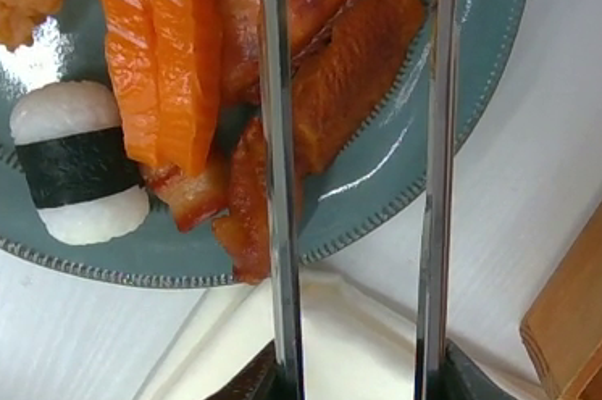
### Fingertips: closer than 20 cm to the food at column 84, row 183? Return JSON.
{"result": true}

